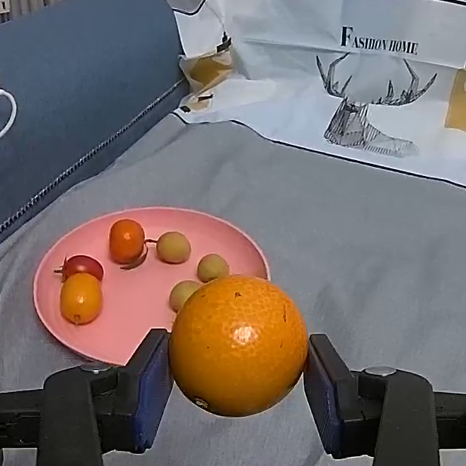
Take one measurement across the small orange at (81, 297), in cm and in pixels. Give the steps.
Real size ≈ 4.1 cm
Opposite edges: (81, 273), (81, 324)
Size in pixels = 324 − 273 = 51 px
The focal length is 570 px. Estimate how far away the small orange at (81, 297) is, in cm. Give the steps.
Depth = focal length × real size ÷ size in pixels = 570 × 4.1 ÷ 51 = 45.8 cm
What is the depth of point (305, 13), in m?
0.77
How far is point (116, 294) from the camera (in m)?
0.47
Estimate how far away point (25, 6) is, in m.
1.07
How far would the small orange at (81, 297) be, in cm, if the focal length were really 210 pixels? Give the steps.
Depth = focal length × real size ÷ size in pixels = 210 × 4.1 ÷ 51 = 16.9 cm
